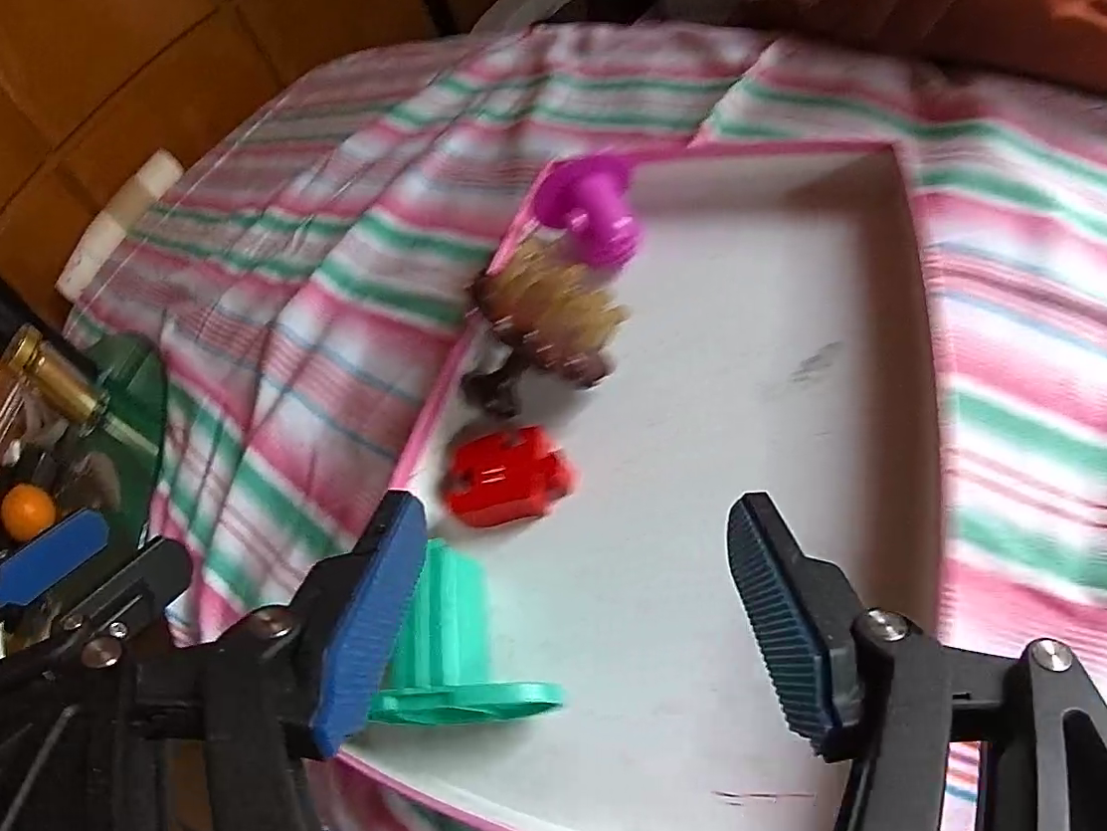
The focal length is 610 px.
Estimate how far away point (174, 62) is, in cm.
74.6
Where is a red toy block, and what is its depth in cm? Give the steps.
Position in the image: (508, 476)
Edges: (495, 430), (517, 522)
Size in the image = sqrt((517 - 495)^2 + (522 - 430)^2) = 95 px
Actual size ≈ 3.7 cm
Distance from the camera = focal length * actual size / size in the image = 610 * 3.7 / 95 = 23.8 cm
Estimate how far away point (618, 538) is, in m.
0.211
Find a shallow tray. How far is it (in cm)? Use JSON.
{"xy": [909, 285], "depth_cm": 22.5}
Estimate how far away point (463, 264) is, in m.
0.351
